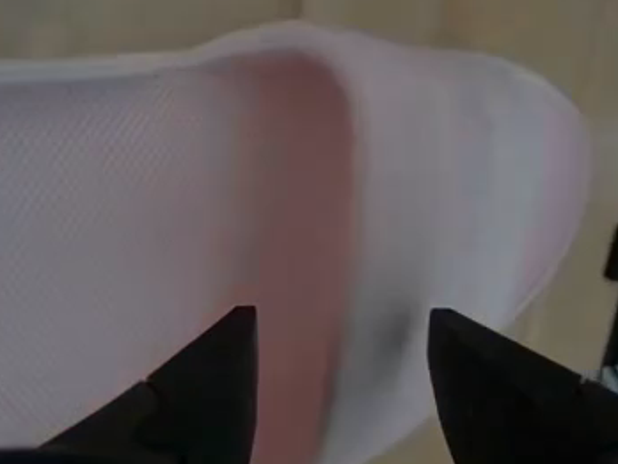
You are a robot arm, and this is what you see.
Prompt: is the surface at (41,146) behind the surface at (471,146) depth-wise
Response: No

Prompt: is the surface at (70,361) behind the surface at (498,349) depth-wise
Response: Yes

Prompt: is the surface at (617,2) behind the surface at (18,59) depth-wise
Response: Yes

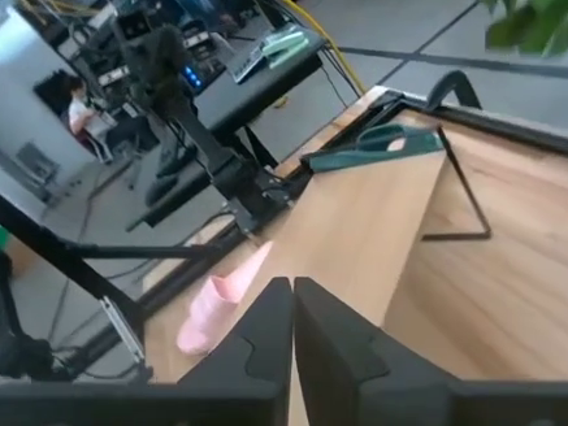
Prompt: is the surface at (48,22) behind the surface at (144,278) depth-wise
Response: Yes

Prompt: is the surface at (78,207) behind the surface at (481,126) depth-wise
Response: Yes

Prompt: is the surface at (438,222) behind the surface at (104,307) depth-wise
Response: No

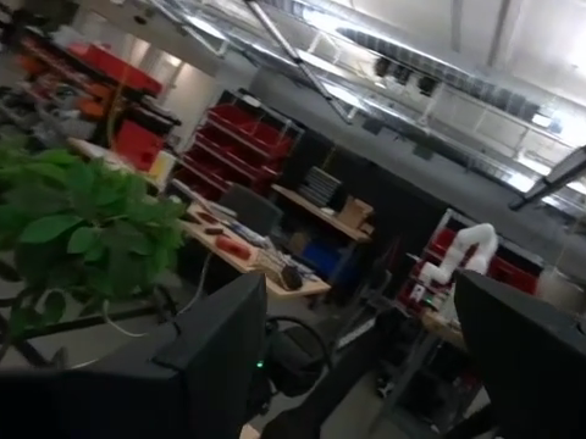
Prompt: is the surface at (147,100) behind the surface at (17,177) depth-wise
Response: Yes

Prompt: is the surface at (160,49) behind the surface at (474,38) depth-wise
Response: Yes

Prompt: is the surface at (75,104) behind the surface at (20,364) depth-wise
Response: Yes

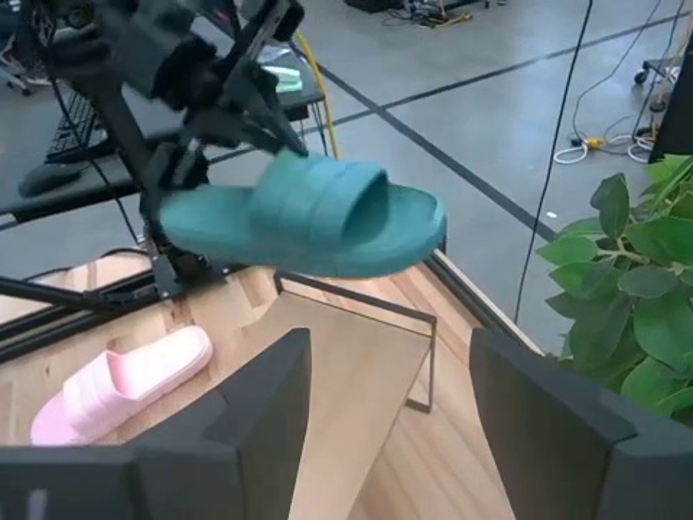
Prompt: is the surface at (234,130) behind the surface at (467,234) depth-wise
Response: No

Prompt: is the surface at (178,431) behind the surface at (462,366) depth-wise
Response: No

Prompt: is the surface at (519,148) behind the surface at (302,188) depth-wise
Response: Yes

